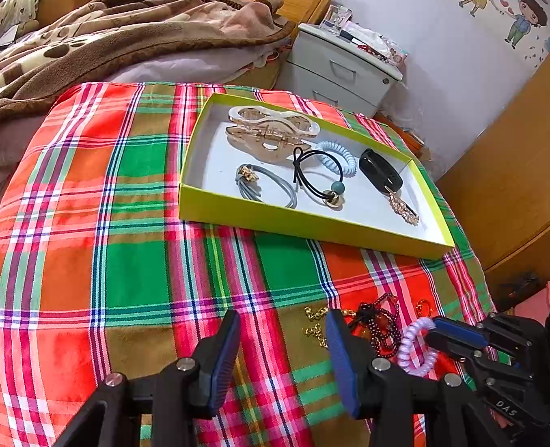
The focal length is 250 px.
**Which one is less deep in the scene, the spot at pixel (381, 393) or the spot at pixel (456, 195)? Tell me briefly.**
The spot at pixel (381, 393) is closest.

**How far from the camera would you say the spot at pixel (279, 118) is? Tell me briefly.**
Depth: 224 millimetres.

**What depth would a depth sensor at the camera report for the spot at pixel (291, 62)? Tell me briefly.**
That's 792 millimetres.

